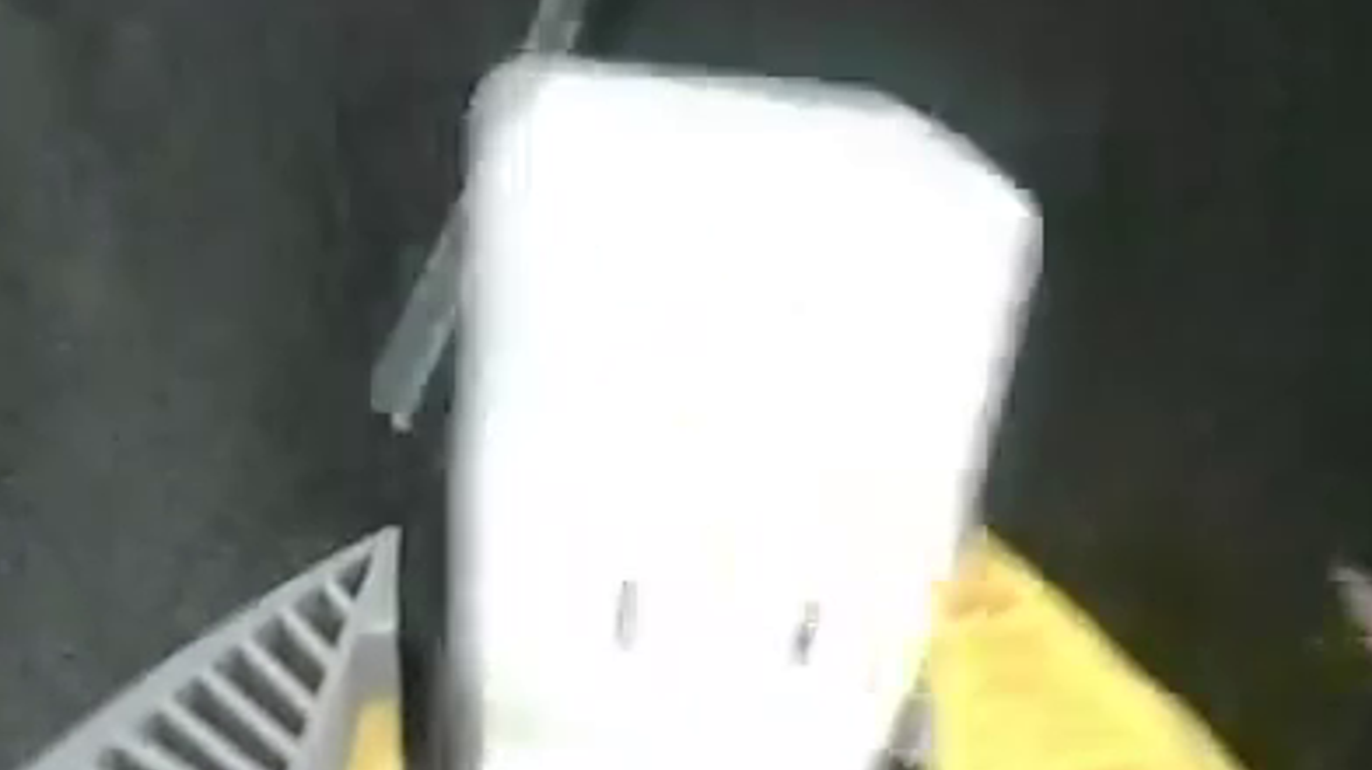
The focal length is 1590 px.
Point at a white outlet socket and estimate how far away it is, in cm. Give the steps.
Location: (733, 428)
Edges: (449, 459), (975, 507)
Size in pixels = √((975 - 449)² + (507 - 459)²) = 528 px
Physical size ≈ 3.6 cm
Distance from the camera = focal length · physical size / size in pixels = 1590 · 3.6 / 528 = 10.8 cm
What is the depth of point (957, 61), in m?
0.116
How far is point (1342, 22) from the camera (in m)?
0.114
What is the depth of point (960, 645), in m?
0.110
